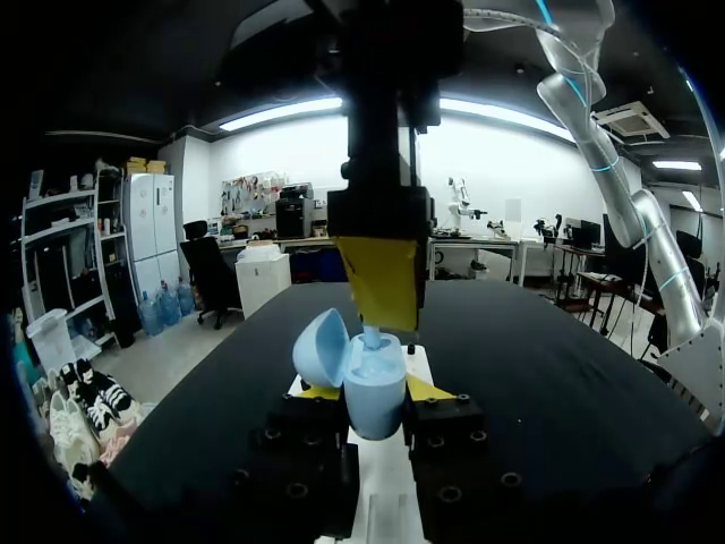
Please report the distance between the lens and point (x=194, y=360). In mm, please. 1445 mm
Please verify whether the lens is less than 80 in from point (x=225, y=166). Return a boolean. False
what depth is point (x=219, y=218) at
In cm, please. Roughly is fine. 292 cm
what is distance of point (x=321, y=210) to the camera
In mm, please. 2905 mm
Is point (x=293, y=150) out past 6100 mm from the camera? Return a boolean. False
